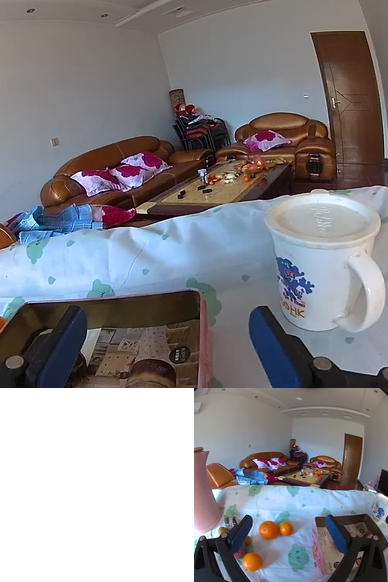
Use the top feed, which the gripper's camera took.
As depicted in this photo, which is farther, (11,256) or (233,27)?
(233,27)

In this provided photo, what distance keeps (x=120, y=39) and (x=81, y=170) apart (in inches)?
97.46

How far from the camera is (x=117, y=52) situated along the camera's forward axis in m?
3.532

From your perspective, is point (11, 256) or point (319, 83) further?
point (319, 83)

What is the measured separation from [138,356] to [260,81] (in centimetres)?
433.9

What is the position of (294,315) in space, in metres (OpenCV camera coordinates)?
(0.091, 0.102, 0.199)

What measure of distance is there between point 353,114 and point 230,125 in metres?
2.085

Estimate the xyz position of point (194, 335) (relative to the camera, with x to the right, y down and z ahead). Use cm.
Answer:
(0.3, 12.4, 20.7)

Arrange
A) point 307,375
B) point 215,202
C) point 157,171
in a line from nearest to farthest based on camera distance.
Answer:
point 307,375, point 215,202, point 157,171

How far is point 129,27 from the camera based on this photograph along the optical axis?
3683 mm

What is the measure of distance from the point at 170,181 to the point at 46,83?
1.926m

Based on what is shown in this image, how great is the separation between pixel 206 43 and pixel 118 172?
2967 millimetres

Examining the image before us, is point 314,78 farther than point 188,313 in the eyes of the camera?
Yes

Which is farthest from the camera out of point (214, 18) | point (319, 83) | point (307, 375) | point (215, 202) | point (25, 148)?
point (214, 18)

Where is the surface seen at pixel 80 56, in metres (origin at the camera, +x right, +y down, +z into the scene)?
(-1.447, -1.951, 2.982)

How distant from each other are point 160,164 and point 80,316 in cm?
313.8

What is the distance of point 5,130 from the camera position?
2150 mm

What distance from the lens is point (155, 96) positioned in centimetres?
420.5

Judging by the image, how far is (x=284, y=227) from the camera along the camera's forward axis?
0.189 m

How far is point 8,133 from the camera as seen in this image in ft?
7.187

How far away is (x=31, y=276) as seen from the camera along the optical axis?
0.313m

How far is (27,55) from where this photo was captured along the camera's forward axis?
2319 mm

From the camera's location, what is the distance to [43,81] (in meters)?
2.538
